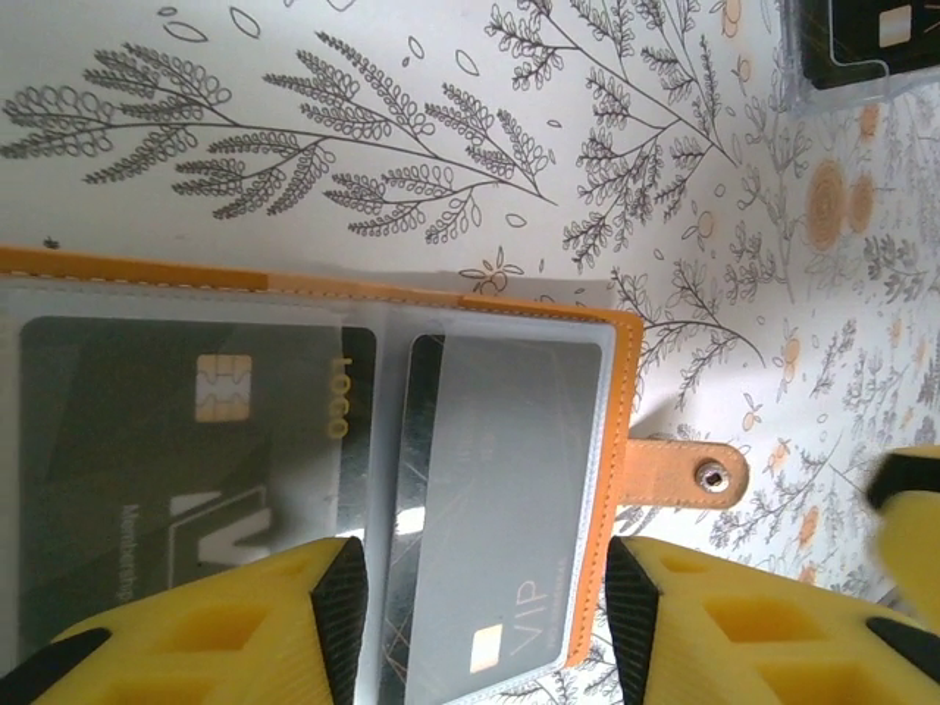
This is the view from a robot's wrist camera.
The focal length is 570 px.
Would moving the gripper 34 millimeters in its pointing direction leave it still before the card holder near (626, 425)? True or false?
True
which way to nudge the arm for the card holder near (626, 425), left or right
Right
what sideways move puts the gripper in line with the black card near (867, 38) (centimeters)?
Right: 13.4 centimeters
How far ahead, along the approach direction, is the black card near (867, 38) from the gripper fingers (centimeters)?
15.6 centimeters
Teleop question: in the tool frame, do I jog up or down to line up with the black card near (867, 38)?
Up
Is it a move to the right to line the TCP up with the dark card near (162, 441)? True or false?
False
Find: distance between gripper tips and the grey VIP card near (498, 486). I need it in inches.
1.5 inches
